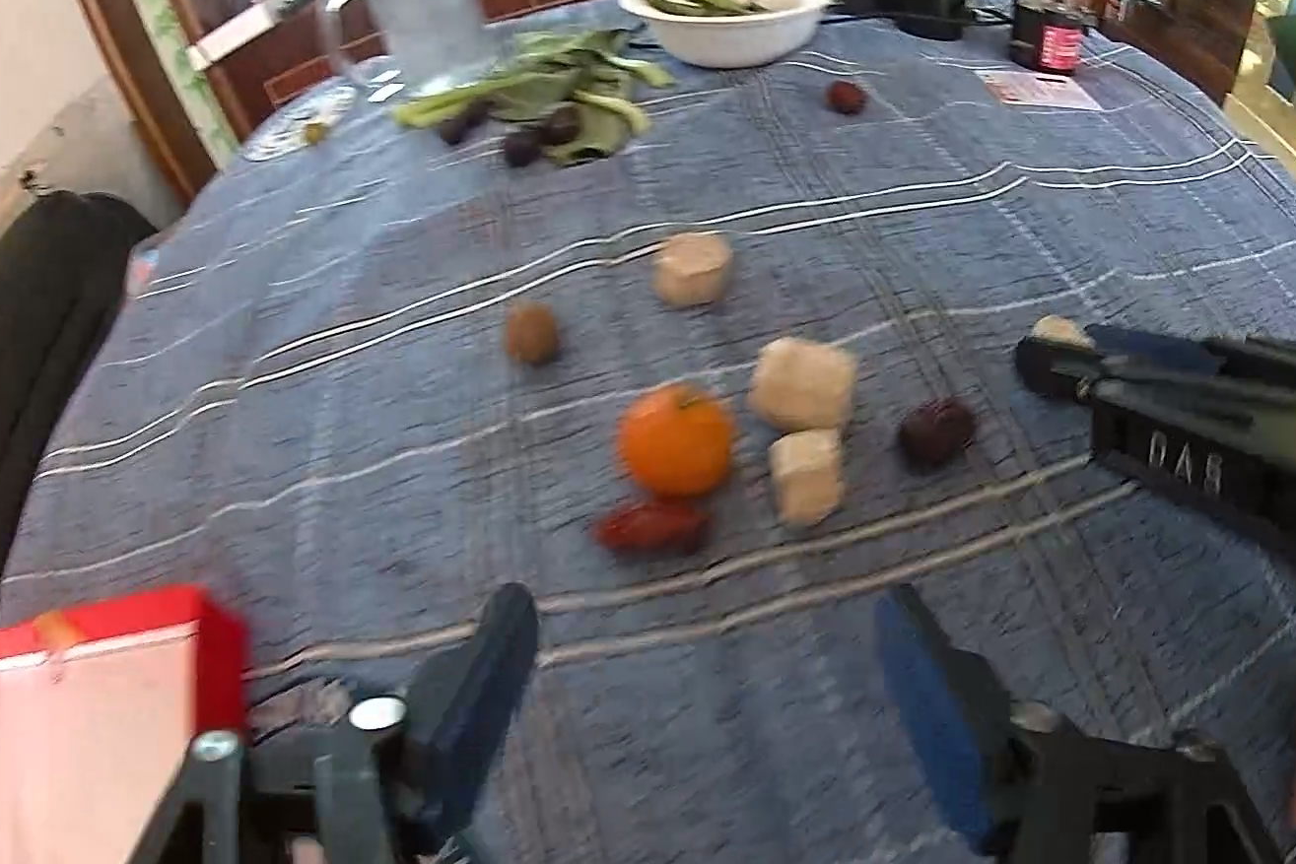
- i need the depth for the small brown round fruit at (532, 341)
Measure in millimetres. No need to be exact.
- Close to 207 millimetres.
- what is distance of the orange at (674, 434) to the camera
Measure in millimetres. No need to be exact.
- Somewhere near 163 millimetres.
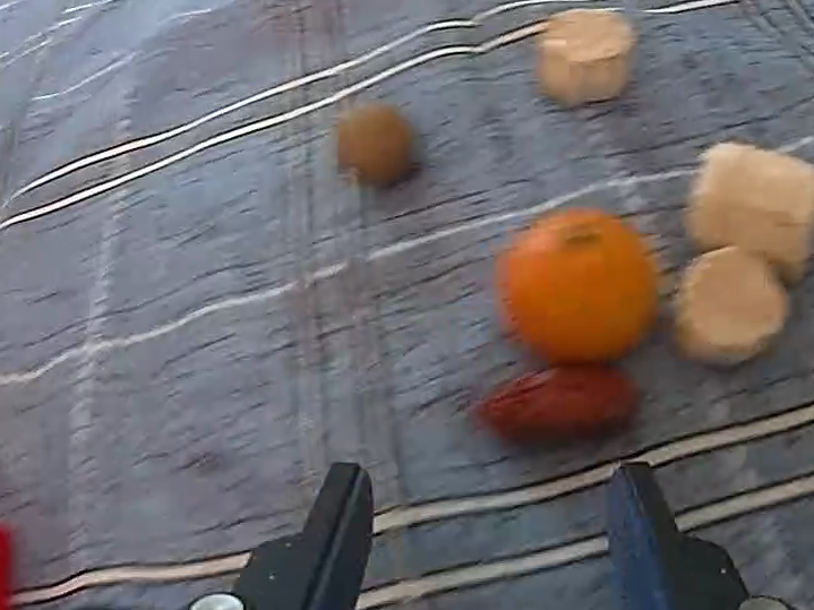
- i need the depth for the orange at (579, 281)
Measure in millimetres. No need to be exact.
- Close to 134 millimetres.
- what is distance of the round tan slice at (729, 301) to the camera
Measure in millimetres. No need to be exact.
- Somewhere near 137 millimetres.
